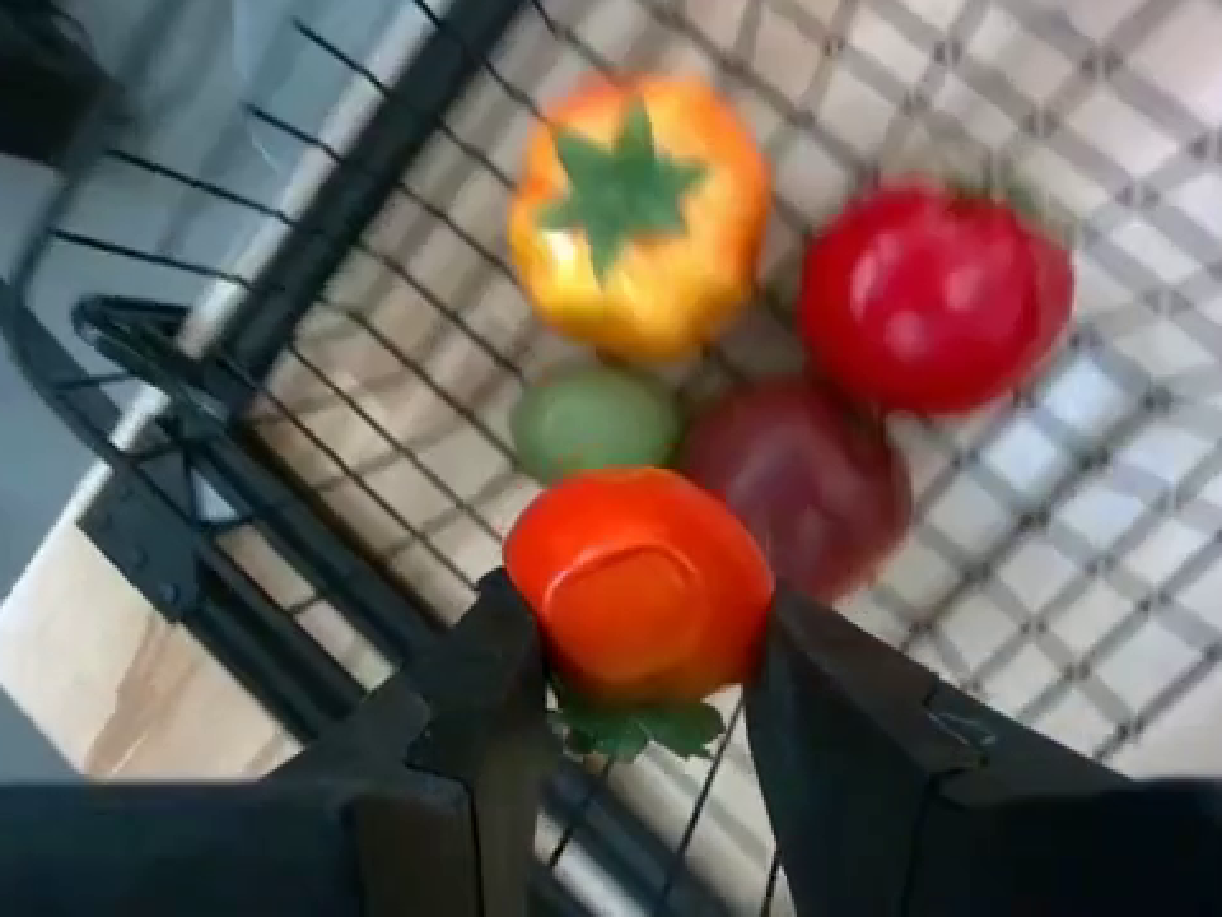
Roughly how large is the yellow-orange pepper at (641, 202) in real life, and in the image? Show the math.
Actual size ≈ 7.5 cm
Opposite edges: (609, 352), (668, 77)
Size in the image = sqrt((668 - 609)^2 + (352 - 77)^2) = 281 px
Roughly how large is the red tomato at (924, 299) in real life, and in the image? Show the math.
Actual size ≈ 6.6 cm
Opposite edges: (803, 285), (1069, 317)
Size in the image = sqrt((1069 - 803)^2 + (317 - 285)^2) = 268 px
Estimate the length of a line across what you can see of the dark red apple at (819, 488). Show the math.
Actual size ≈ 6.2 cm
Opposite edges: (733, 393), (883, 560)
Size in the image = sqrt((883 - 733)^2 + (560 - 393)^2) = 224 px
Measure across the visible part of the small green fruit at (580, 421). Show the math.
Actual size ≈ 5.2 cm
Opposite edges: (511, 433), (675, 407)
Size in the image = sqrt((675 - 511)^2 + (433 - 407)^2) = 166 px
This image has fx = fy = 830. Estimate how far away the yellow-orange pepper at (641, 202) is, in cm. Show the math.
Depth = focal length * actual size / size in the image = 830 * 7.5 / 281 = 22.2 cm
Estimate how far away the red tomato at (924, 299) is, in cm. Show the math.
Depth = focal length * actual size / size in the image = 830 * 6.6 / 268 = 20.4 cm
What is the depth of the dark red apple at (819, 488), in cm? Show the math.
Depth = focal length * actual size / size in the image = 830 * 6.2 / 224 = 23.0 cm
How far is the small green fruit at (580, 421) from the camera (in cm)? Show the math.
Depth = focal length * actual size / size in the image = 830 * 5.2 / 166 = 26.0 cm
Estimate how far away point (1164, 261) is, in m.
0.245
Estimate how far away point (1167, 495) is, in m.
0.252
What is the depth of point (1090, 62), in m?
0.245
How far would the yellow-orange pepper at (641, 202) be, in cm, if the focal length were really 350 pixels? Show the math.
Depth = focal length * actual size / size in the image = 350 * 7.5 / 281 = 9.3 cm
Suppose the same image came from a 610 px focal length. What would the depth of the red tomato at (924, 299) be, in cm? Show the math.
Depth = focal length * actual size / size in the image = 610 * 6.6 / 268 = 15.0 cm
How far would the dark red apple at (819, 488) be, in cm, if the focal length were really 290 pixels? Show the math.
Depth = focal length * actual size / size in the image = 290 * 6.2 / 224 = 8.0 cm
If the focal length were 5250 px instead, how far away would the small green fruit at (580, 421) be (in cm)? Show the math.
Depth = focal length * actual size / size in the image = 5250 * 5.2 / 166 = 164.5 cm
